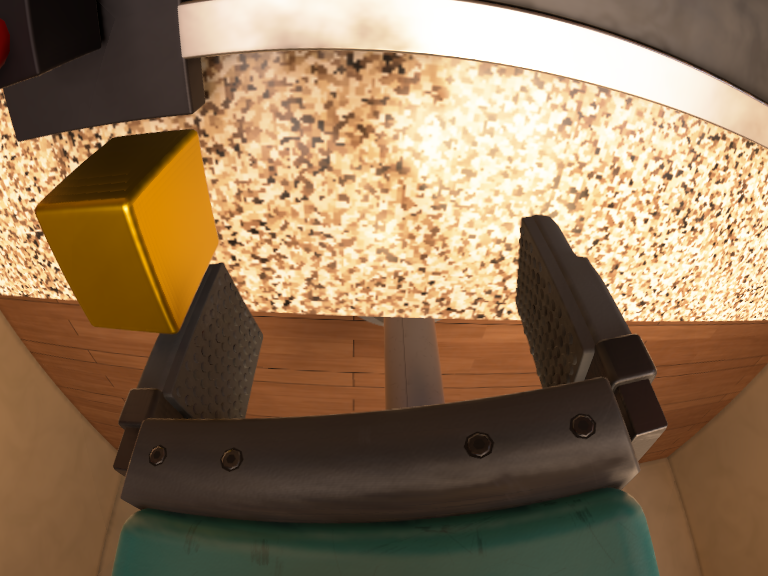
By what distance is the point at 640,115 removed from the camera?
196mm

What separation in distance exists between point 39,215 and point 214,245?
0.184 feet

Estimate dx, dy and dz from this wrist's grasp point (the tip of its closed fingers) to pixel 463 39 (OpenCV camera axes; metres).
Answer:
(0.039, -0.111, 0.023)

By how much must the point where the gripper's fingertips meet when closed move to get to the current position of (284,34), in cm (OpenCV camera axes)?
(-4.2, -11.3, 2.0)

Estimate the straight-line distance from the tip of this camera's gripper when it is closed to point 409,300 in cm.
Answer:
17.1

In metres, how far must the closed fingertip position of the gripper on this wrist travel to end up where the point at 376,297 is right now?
0.167

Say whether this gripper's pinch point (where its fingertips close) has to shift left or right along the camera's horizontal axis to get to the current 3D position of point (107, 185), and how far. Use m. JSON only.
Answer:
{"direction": "left", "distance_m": 0.057}

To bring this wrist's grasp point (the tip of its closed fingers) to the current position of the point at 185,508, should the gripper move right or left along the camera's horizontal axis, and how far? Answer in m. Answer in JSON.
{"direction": "left", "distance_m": 0.032}

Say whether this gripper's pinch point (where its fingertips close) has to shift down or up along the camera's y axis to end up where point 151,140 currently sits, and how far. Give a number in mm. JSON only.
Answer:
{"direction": "up", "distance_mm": 37}

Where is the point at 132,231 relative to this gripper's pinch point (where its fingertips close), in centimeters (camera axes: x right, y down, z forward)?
(-4.8, -1.0, -6.2)

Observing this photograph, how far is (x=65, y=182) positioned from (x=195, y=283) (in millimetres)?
45

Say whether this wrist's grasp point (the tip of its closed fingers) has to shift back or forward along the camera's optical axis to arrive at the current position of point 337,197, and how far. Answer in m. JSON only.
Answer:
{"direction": "forward", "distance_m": 0.108}

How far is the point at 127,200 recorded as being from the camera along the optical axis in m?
0.066

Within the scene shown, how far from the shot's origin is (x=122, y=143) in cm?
8.7

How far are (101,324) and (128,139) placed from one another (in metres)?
0.051

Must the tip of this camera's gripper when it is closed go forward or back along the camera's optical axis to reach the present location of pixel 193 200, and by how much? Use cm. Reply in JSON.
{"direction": "back", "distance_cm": 3.5}

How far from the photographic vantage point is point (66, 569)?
1.827 m

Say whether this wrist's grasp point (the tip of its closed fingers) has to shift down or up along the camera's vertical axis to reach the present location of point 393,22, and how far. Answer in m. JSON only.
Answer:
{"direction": "up", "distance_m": 0.116}

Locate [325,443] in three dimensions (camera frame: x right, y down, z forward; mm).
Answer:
(-10, 26, 64)

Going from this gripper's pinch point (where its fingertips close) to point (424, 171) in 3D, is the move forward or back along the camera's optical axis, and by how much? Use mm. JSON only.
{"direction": "forward", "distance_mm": 97}
